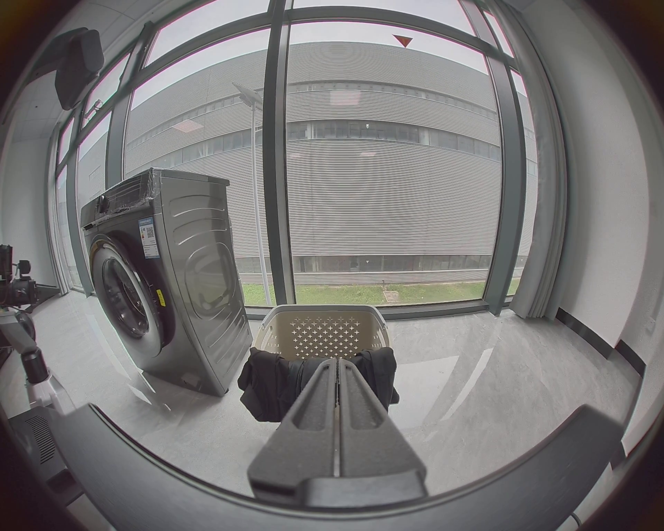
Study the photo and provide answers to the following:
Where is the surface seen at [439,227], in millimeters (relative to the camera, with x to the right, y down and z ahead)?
(651, -234, 986)

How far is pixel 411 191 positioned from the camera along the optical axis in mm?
919

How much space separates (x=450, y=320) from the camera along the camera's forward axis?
1022 mm

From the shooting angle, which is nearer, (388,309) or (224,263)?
(224,263)

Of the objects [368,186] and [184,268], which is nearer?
[184,268]

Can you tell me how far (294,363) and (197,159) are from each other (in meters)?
1.247

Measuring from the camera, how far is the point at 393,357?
383 mm

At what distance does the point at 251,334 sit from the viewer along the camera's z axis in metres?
0.886

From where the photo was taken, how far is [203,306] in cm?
52.0

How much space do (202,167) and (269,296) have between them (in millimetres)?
929

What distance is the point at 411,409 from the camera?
52.5 centimetres

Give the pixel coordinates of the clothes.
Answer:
[277,381]

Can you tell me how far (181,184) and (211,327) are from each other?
48.9 cm

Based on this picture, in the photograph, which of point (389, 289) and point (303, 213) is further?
point (389, 289)

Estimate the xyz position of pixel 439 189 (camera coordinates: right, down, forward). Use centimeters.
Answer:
(62.5, -45.0, 90.9)

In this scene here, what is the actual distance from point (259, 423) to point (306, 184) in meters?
1.101

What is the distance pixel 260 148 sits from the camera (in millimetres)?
839

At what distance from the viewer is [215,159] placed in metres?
0.849
